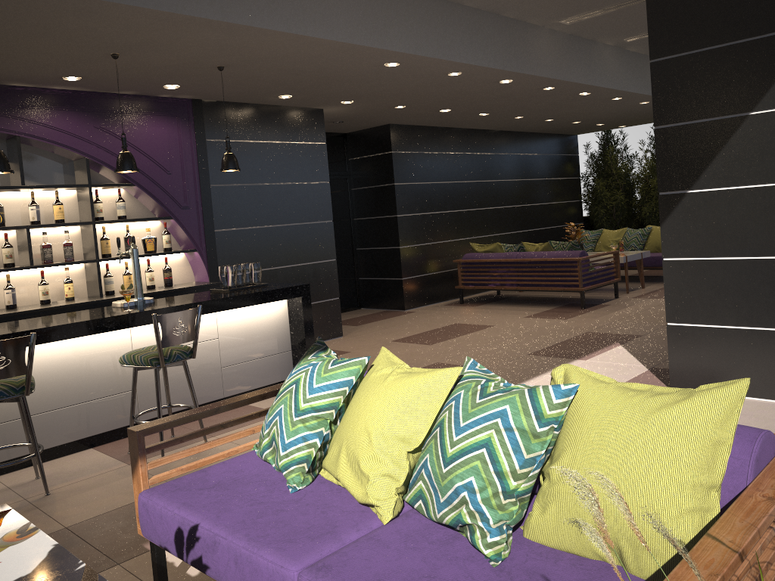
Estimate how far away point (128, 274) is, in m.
6.303
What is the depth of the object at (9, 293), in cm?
563.6
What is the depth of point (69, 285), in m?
5.982
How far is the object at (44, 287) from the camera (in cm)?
583.6
